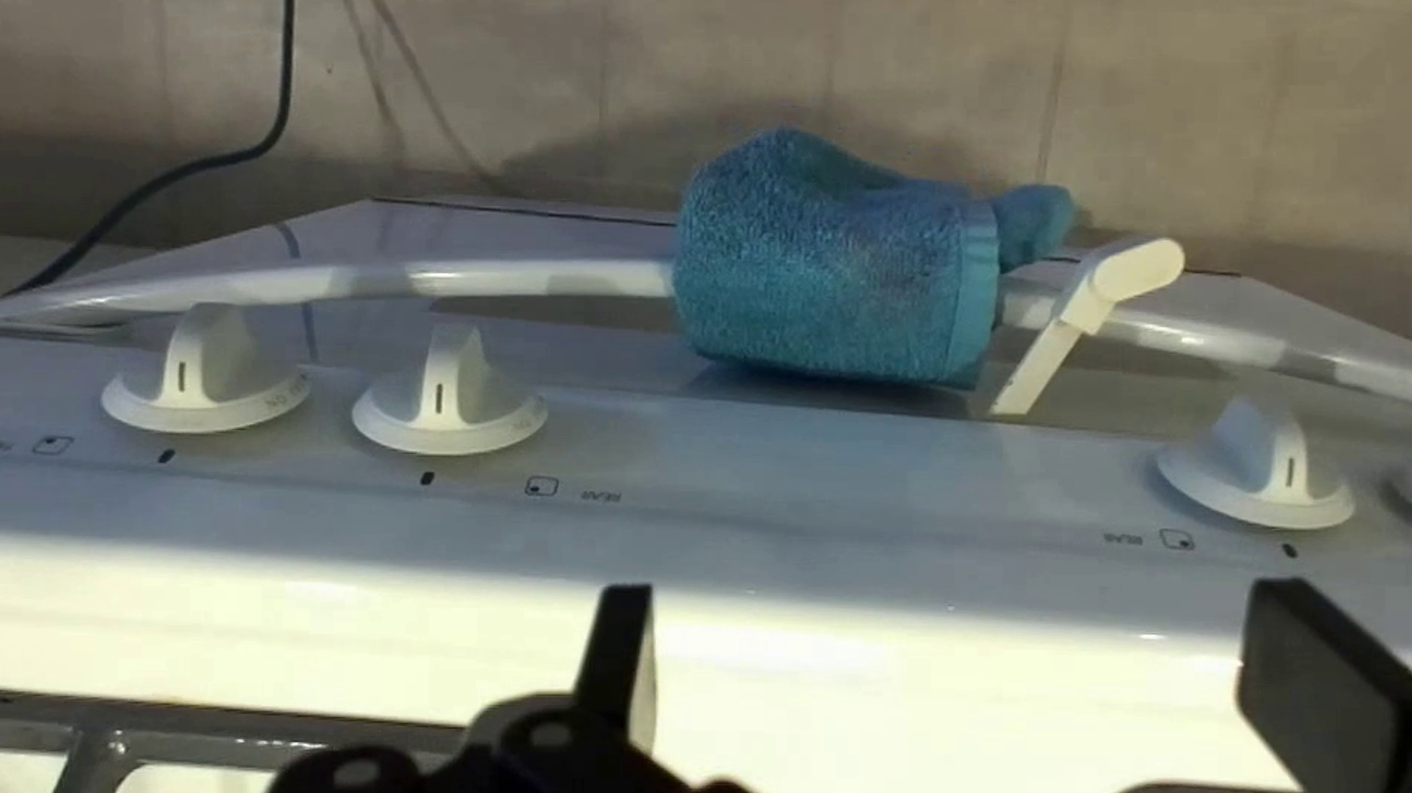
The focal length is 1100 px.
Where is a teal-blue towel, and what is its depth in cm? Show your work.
Pixel: (841, 257)
Endpoints: (677, 227), (996, 297)
Span in pixels = sqrt((996 - 677)**2 + (297 - 227)**2) = 327 px
Physical span ~ 11.7 cm
Depth = focal length * physical span / span in pixels = 1100 * 11.7 / 327 = 39.4 cm
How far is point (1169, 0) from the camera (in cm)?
108.9
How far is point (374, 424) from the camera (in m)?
0.329
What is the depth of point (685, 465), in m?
0.343
